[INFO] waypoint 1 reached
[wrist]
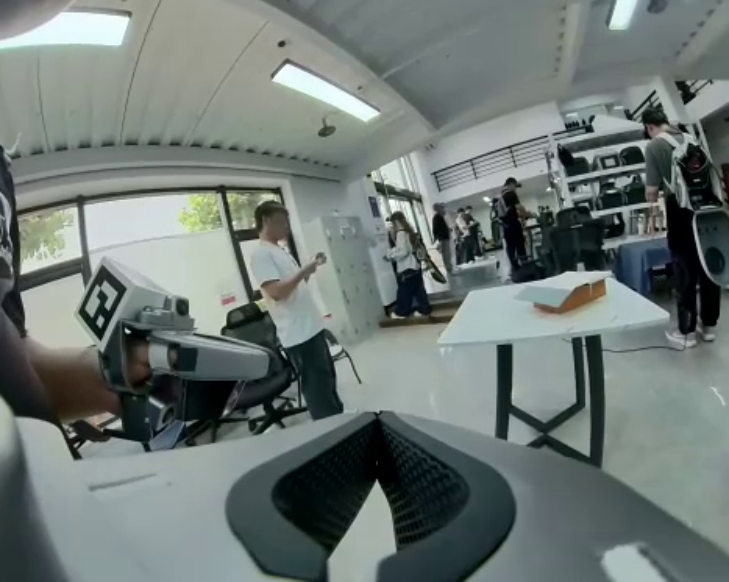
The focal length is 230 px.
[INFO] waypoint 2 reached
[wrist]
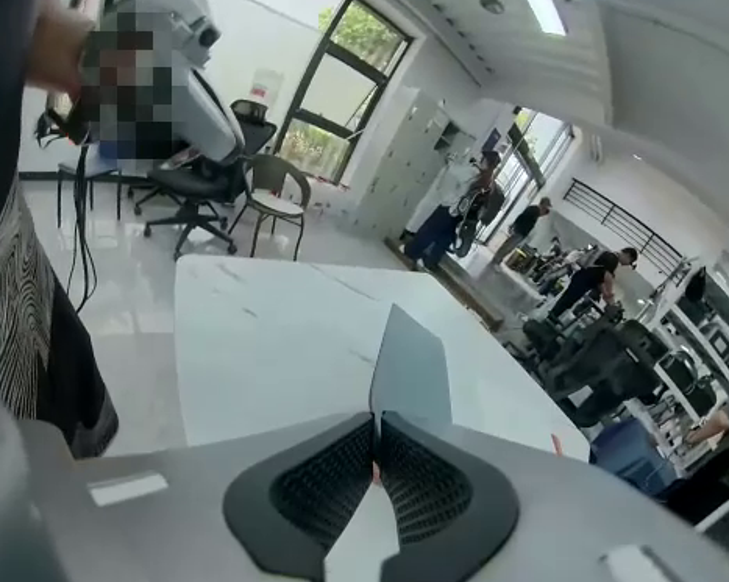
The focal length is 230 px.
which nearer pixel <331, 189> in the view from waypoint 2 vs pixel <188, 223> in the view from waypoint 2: Pixel <188, 223> in the view from waypoint 2
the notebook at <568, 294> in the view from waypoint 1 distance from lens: 0.6 m
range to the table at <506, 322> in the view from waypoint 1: 0.7 m
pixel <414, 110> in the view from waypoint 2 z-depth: 2.2 m
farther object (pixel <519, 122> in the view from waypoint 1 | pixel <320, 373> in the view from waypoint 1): Pixel <519, 122> in the view from waypoint 1
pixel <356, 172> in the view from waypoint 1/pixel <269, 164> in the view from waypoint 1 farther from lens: Pixel <356, 172> in the view from waypoint 1
